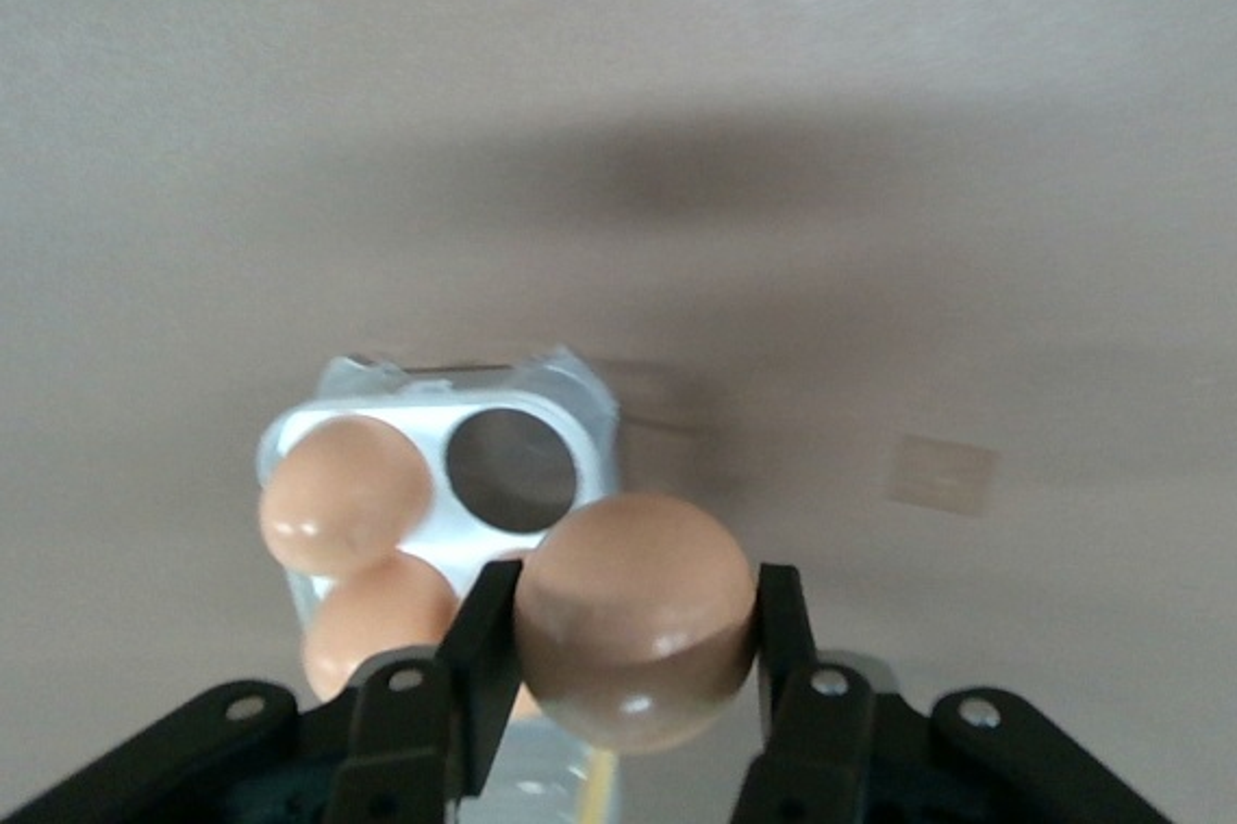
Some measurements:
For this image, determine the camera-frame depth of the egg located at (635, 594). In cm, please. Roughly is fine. 13 centimeters from the camera.
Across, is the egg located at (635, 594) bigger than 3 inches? No.
